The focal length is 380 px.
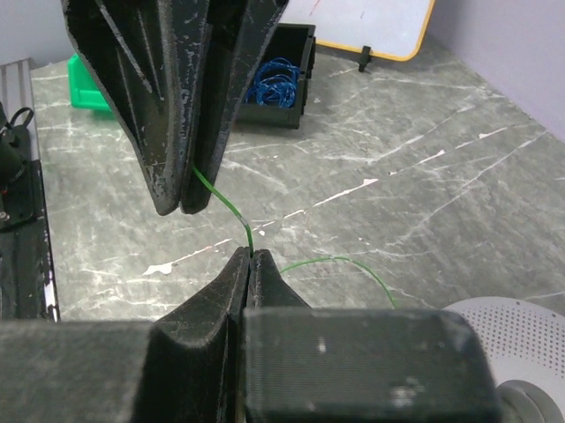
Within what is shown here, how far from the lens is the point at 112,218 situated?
0.504 meters

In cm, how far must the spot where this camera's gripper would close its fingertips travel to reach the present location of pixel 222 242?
33.7

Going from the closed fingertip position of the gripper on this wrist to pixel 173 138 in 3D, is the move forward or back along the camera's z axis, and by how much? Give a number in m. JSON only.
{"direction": "back", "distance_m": 0.031}

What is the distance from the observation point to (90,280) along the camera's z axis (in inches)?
17.90

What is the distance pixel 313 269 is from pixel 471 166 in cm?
27.3

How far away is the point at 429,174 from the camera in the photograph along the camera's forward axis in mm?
533

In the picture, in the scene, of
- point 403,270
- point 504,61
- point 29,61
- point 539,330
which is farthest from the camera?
point 29,61

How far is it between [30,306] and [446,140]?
59.1cm

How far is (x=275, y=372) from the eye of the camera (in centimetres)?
3.1

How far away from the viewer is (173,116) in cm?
11.6

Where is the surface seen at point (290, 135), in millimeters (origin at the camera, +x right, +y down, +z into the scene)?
(12, -116, 580)

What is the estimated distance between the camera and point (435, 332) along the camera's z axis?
0.110 feet

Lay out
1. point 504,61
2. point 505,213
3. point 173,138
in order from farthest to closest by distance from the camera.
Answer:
point 504,61 > point 505,213 > point 173,138

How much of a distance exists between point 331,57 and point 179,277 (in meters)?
0.471

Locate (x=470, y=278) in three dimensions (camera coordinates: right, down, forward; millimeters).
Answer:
(215, 76, 446)

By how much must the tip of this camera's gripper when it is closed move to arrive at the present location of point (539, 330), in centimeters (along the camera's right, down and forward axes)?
(24.0, 8.8, 19.8)

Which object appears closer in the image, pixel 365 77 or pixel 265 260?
pixel 265 260

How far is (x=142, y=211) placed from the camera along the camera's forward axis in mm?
509

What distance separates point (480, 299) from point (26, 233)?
54.2 cm

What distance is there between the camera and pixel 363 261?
18.15 inches

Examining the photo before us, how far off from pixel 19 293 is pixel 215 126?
0.448 m

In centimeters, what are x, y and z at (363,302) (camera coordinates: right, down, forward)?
(9.0, 10.2, 43.3)

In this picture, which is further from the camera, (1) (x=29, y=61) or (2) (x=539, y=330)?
(1) (x=29, y=61)

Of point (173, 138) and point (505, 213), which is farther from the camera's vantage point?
point (505, 213)

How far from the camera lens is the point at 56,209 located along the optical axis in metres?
0.515

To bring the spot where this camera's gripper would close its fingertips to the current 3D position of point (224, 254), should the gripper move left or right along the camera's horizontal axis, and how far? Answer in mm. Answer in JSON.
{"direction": "left", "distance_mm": 60}

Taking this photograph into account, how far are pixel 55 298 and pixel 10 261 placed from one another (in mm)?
88
